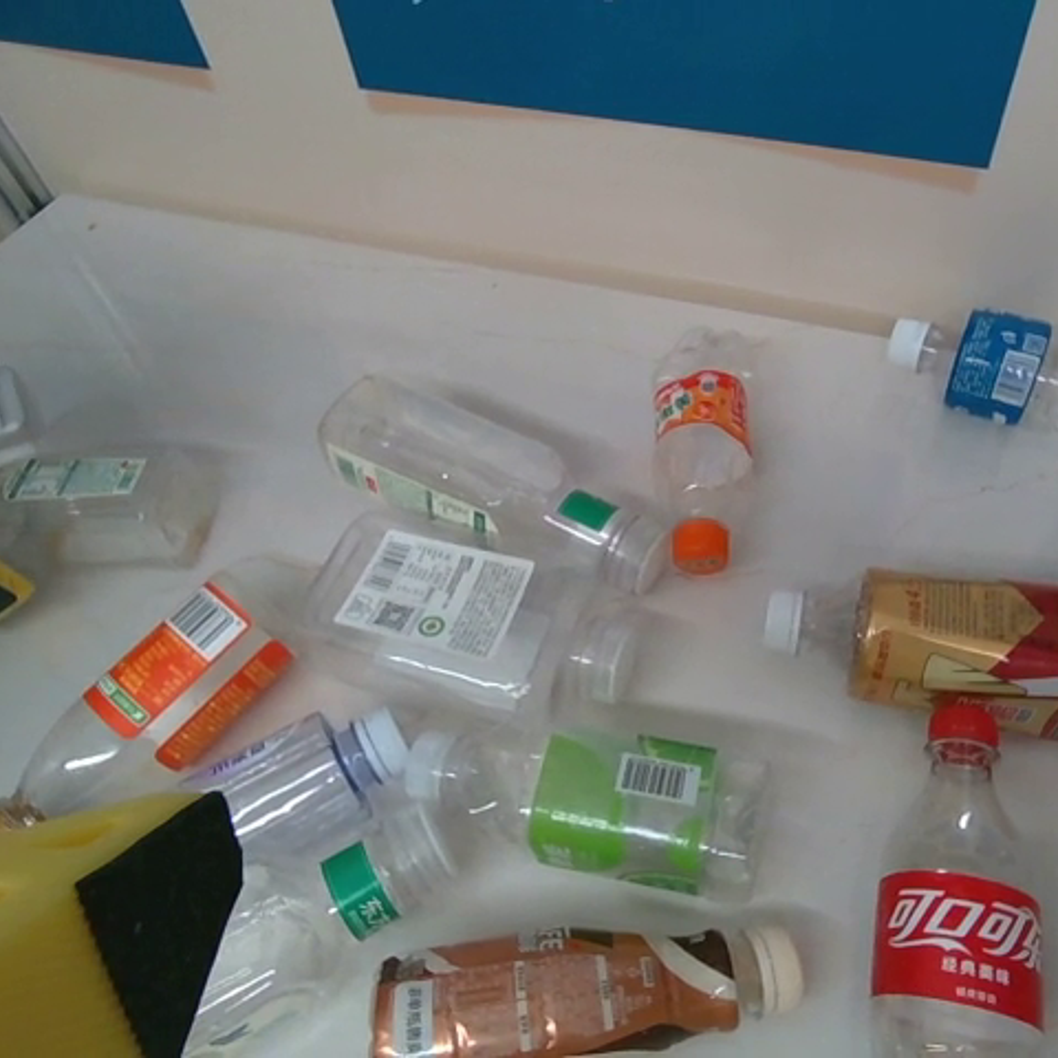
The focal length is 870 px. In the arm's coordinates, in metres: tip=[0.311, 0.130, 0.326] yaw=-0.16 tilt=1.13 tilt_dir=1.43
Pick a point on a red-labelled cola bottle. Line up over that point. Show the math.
Red-labelled cola bottle: pixel (948, 926)
Where the gripper would land: below the picture
Offset right in the picture ≈ 0.101 m
Offset up in the picture ≈ 0.049 m
Picture right, in the arm's axes = (cos(yaw), sin(yaw)) = (cos(-0.16), sin(-0.16)) = (0.987, -0.159)
Picture up, in the arm's axes = (-sin(yaw), cos(yaw)) = (0.159, 0.987)
Move = offset right × picture right + offset up × picture up = 0.101 × (0.987, -0.159) + 0.049 × (0.159, 0.987) = (0.107, 0.032) m
Target = tip + move = (0.311, 0.130) + (0.107, 0.032) = (0.418, 0.162) m
Length of the move = √(0.107² + 0.032²) = 0.112 m
Lined up to begin with (within 0.02 m)? 0.112 ≥ 0.02, so no
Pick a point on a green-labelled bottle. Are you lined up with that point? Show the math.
Green-labelled bottle: pixel (638, 796)
Where the gripper would land: below the picture
Offset right in the picture ≈ -0.015 m
Offset up in the picture ≈ 0.100 m
Picture right, in the arm's axes = (cos(yaw), sin(yaw)) = (cos(-0.16), sin(-0.16)) = (0.987, -0.159)
Picture up, in the arm's axes = (-sin(yaw), cos(yaw)) = (0.159, 0.987)
Move = offset right × picture right + offset up × picture up = -0.015 × (0.987, -0.159) + 0.100 × (0.159, 0.987) = (0.001, 0.101) m
Target = tip + move = (0.311, 0.130) + (0.001, 0.101) = (0.312, 0.231) m
Length of the move = √(0.001² + 0.101²) = 0.101 m
Lined up (within 0.02 m)? 0.101 ≥ 0.02, so no
